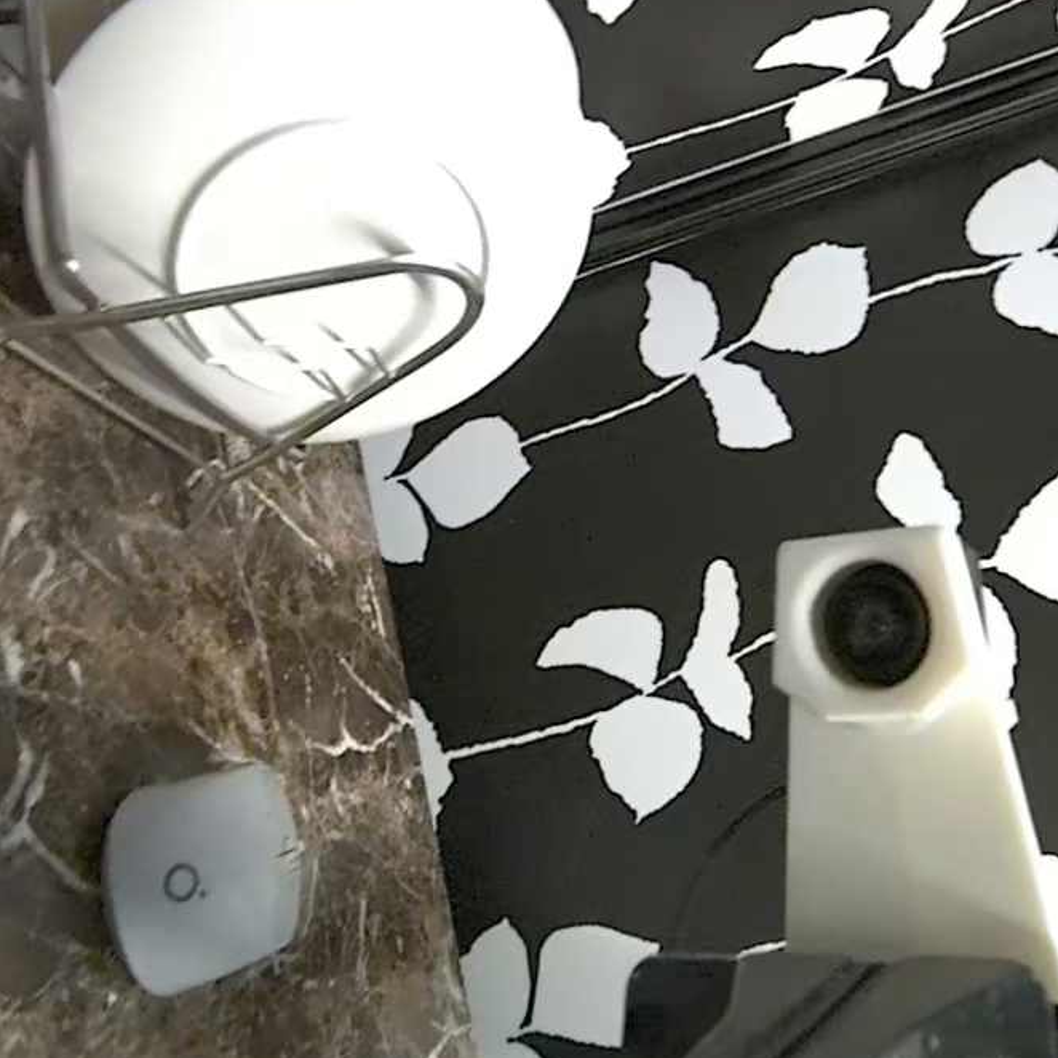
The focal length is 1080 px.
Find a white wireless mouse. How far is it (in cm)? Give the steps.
Position in the image: (202, 879)
Opposite edges: (104, 907), (303, 847)
Apparent size = sqrt((303 - 104)^2 + (907 - 847)^2) = 208 px
True size: about 6.7 cm
Distance = focal length * true size / apparent size = 1080 * 6.7 / 208 = 34.8 cm
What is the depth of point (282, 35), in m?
0.324
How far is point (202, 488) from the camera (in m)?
0.489
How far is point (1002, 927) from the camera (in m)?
0.175
